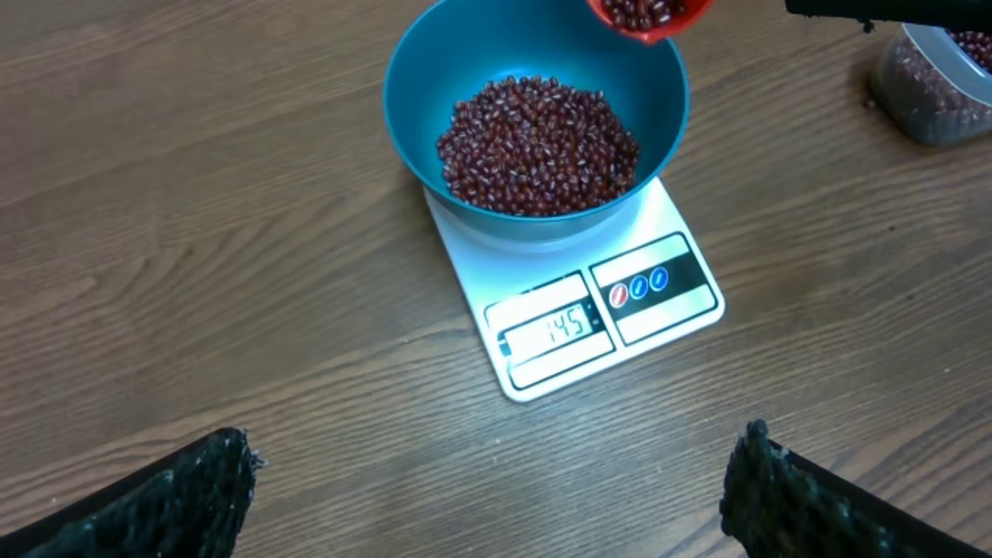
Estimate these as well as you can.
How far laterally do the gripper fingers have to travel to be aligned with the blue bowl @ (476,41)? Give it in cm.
Around 1.4 centimetres to the left.

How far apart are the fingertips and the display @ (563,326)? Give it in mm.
224 millimetres.

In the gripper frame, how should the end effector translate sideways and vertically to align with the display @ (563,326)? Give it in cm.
Go 4.1 centimetres to the right and 9.2 centimetres down.

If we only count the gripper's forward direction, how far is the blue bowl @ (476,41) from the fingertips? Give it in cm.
Something like 29.3 centimetres.

